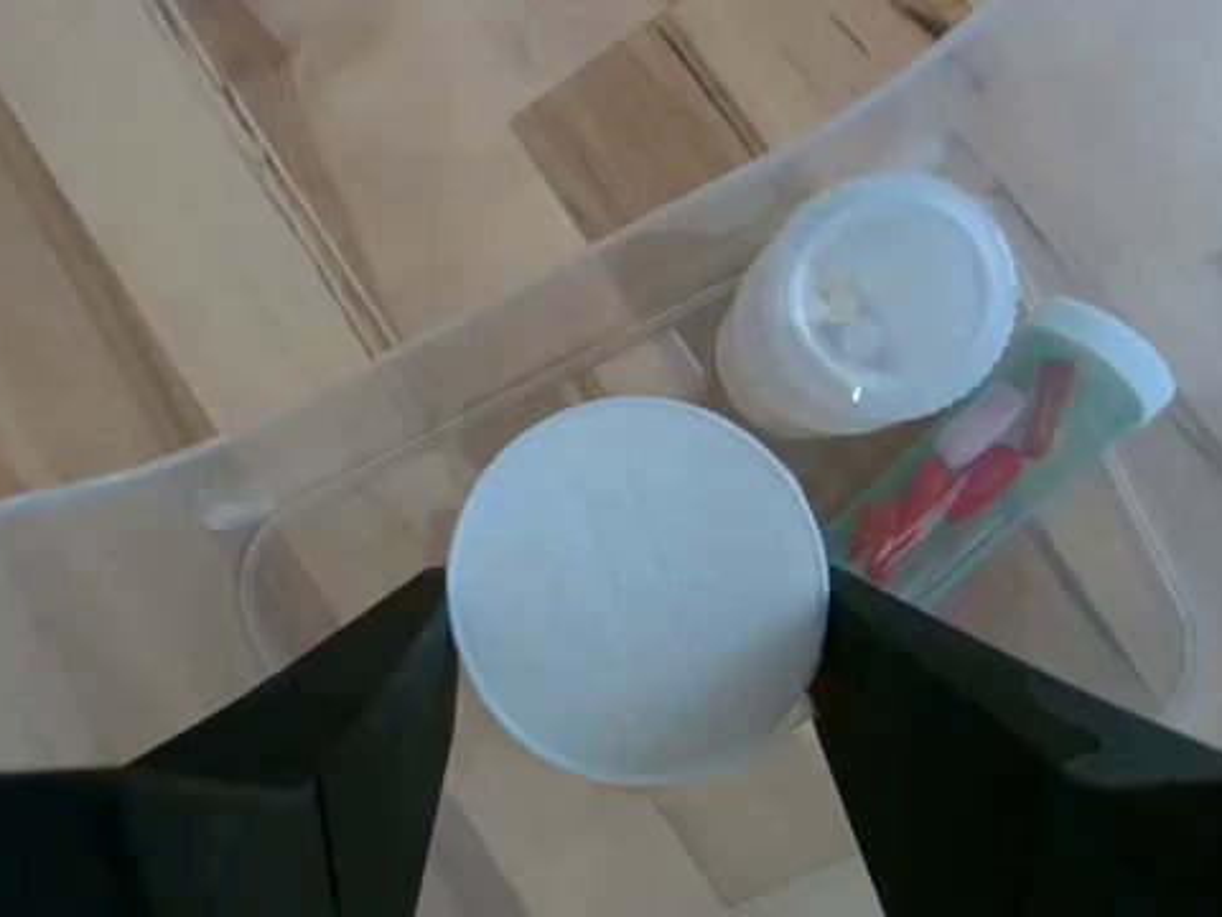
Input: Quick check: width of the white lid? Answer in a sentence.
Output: The white lid has a width of 29 millimeters.
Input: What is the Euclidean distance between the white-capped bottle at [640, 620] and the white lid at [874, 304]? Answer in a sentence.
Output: A straight line from the white-capped bottle to the white lid would be 48 millimeters long.
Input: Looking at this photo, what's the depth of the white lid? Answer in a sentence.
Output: The photo places the white lid at a depth of 101 millimeters.
